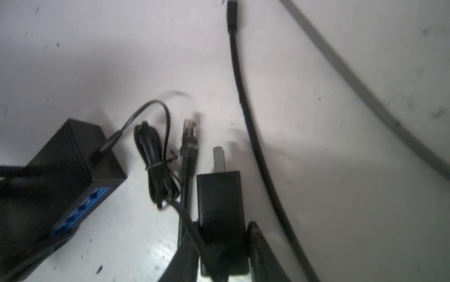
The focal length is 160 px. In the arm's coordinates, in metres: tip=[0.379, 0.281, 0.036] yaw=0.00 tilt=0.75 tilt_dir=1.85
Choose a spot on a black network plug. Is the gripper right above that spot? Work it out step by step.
Black network plug: pixel (190, 134)
Going straight down, the gripper lands at: (222, 229)
Offset right in the picture ≈ -0.030 m
Offset up in the picture ≈ 0.061 m
Picture right, in the arm's axes = (cos(yaw), sin(yaw)) = (cos(0.00), sin(0.00)) = (1.000, 0.000)
Picture up, in the arm's axes = (-sin(yaw), cos(yaw)) = (0.000, 1.000)
Move = offset right × picture right + offset up × picture up = -0.030 × (1.000, 0.000) + 0.061 × (0.000, 1.000) = (-0.030, 0.061) m
Goal = tip + move = (0.379, 0.281) + (-0.030, 0.061) = (0.349, 0.342) m
Distance to move = √((-0.030)² + 0.061²) = 0.068 m
Lined up (within 0.02 m)? 0.068 ≥ 0.02, so no
